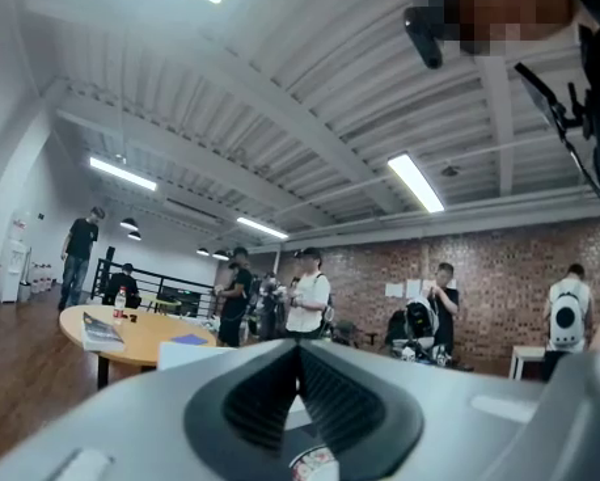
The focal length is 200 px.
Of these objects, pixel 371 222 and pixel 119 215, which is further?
pixel 119 215

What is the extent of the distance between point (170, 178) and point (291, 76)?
10.609 feet

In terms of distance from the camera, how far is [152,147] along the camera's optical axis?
6.785 ft

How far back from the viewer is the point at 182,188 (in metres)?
3.89

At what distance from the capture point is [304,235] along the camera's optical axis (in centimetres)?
446.8

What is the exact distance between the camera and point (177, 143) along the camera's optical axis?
7.470 feet

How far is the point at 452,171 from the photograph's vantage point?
1.54 metres

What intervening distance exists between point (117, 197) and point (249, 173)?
3856 millimetres

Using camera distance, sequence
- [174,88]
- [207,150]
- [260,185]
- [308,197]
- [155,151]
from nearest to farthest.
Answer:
[174,88]
[155,151]
[207,150]
[260,185]
[308,197]

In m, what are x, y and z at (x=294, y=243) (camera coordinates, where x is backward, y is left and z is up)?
(-5.086, 0.151, -0.065)

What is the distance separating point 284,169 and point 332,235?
6.491 feet

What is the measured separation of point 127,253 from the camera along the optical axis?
12.580 ft

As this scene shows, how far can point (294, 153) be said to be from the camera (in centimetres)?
250.6

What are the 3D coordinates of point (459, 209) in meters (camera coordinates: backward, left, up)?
(-2.321, -2.200, 0.442)

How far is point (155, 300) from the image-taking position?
83.90 inches

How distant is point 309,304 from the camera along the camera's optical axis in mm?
1663

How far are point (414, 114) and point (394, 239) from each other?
2.12 m

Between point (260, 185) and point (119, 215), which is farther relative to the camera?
point (119, 215)

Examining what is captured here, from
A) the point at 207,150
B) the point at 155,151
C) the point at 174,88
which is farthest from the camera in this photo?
the point at 207,150

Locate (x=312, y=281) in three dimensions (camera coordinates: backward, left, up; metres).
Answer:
(-1.810, -0.117, -0.377)

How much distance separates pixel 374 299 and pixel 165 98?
4111 millimetres

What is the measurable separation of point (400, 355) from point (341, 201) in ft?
9.12

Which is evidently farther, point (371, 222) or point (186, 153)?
point (371, 222)
